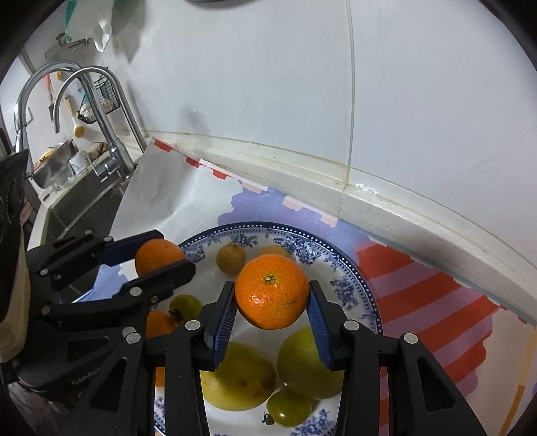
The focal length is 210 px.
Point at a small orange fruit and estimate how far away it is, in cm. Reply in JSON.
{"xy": [271, 285], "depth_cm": 9.8}
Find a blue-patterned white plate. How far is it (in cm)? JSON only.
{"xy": [321, 261], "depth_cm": 17.0}
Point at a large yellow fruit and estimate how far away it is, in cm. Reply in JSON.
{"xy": [301, 368], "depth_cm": 9.2}
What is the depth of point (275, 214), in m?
0.21
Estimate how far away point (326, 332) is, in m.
0.08
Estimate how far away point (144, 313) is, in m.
0.09
